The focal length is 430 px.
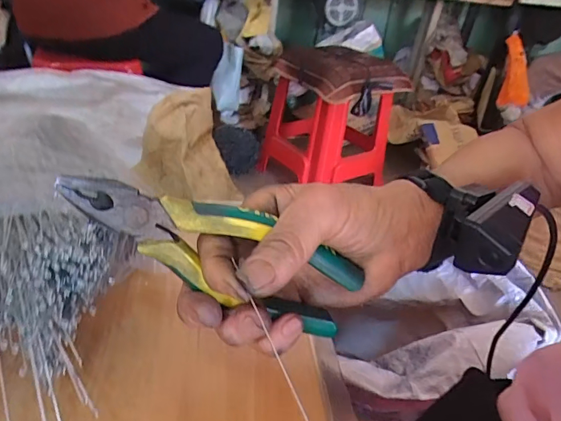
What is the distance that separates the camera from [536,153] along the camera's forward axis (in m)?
0.337

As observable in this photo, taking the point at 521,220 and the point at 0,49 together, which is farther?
the point at 0,49

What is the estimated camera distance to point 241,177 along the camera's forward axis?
69.34 inches

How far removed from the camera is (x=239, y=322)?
207mm

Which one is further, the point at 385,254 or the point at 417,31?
the point at 417,31

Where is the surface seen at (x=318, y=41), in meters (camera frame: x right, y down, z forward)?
(0.186, -0.837, 2.127)

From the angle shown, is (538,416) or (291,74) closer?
(538,416)

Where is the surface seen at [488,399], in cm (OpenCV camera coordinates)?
(17.6, 15.9, 36.7)

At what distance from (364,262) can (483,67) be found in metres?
2.435

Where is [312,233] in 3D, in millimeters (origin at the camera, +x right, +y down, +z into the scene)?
(15, 11, 204)

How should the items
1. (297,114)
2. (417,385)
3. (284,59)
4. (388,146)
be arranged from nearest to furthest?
(417,385)
(284,59)
(388,146)
(297,114)

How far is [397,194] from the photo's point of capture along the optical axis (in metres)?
0.249

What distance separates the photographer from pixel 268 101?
2171mm

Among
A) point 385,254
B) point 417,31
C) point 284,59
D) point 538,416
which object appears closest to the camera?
point 385,254

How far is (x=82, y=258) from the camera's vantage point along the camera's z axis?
0.235 metres

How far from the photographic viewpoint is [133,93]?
51.3 cm

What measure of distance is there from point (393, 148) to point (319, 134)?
492 mm

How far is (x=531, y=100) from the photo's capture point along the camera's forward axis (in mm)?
2112

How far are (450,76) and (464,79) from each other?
0.311 feet

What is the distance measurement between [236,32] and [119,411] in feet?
7.145

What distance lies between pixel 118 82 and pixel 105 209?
0.358m

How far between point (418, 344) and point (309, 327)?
14.48 inches

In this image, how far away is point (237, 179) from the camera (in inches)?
68.34
